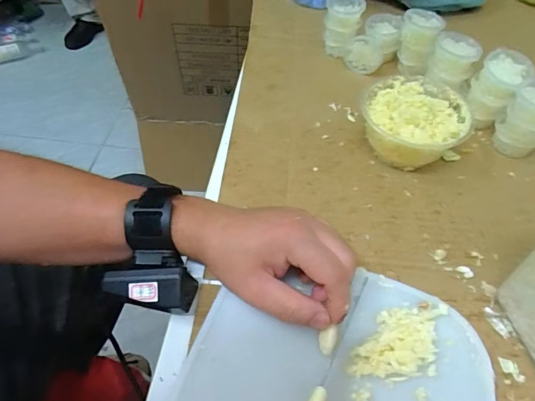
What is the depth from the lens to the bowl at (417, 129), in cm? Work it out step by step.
Edge pixels: (363, 121), (472, 121)
Real size across the line of sight ≈ 11.6 cm
Size in the image = 472 - 363 = 109 px
Focal length ≈ 390 px
Depth = focal length · real size / size in the image = 390 · 11.6 / 109 = 41.5 cm
